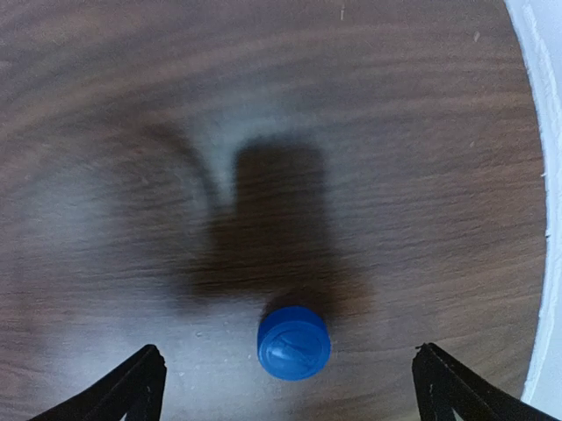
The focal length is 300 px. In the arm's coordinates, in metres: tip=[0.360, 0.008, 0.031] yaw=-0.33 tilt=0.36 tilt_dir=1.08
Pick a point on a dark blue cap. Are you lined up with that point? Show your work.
Dark blue cap: at (293, 339)
Spot straight below the gripper: (288, 357)
Offset right in the image ≈ 0.002 m
Offset up in the image ≈ 0.007 m
Image right, in the arm's axes = (cos(yaw), sin(yaw)) = (cos(-0.33), sin(-0.33)) = (0.946, -0.324)
Image up, in the arm's axes = (-sin(yaw), cos(yaw)) = (0.324, 0.946)
Move = offset right * image right + offset up * image up = 0.002 * (0.946, -0.324) + 0.007 * (0.324, 0.946) = (0.004, 0.006) m
Goal = tip + move = (0.360, 0.008) + (0.004, 0.006) = (0.364, 0.014) m
Distance to move = sqrt(0.004^2 + 0.006^2) = 0.007 m
Lined up (within 0.02 m)? 0.007 < 0.02, so yes
